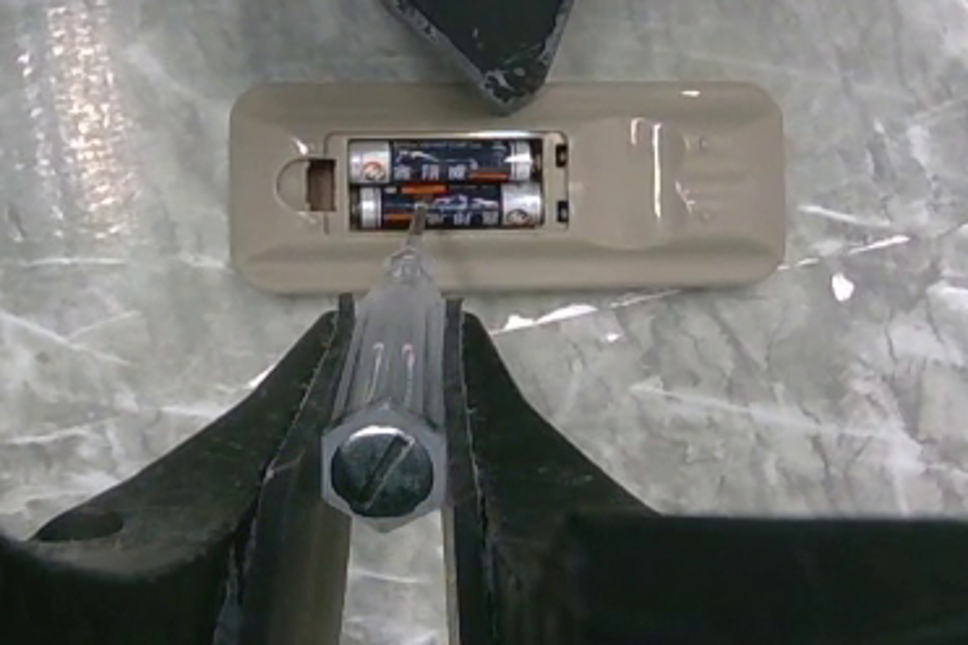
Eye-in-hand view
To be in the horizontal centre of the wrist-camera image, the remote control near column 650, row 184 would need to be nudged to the left.
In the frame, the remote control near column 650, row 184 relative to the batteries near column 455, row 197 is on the right.
